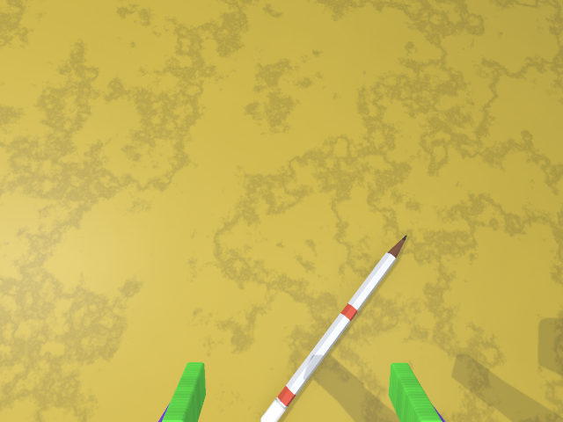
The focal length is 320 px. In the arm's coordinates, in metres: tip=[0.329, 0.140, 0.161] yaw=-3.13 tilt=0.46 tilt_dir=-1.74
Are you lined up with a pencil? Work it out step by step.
Pencil: pixel (331, 336)
Where the gripper would land: (280, 346)
Gap right in the image ≈ 0.031 m
Gap up in the image ≈ 0.007 m
Image right, in the arm's axes = (cos(yaw), sin(yaw)) = (cos(-3.13), sin(-3.13)) = (-1.000, -0.012)
Image up, in the arm's axes = (-sin(yaw), cos(yaw)) = (0.012, -1.000)
Move = gap right × image right + gap up × image up = 0.031 × (-1.000, -0.012) + 0.007 × (0.012, -1.000) = (-0.031, -0.007) m
Goal = tip + move = (0.329, 0.140) + (-0.031, -0.007) = (0.298, 0.133) m
Length of the move = √((-0.031)² + (-0.007)²) = 0.032 m
Lined up (within 0.02 m)? 0.032 ≥ 0.02, so no
